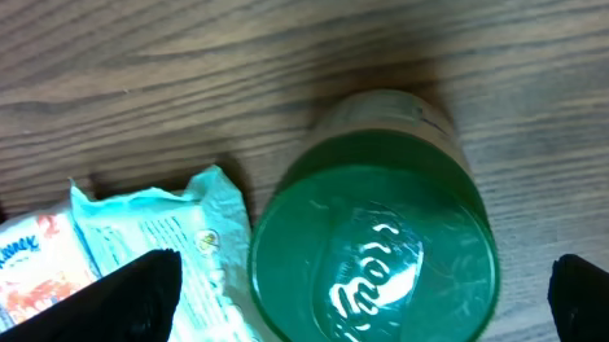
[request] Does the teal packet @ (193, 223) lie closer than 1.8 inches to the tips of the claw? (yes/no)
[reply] No
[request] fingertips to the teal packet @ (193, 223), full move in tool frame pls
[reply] 2.8 inches left, 1.6 inches down and 2.7 inches forward
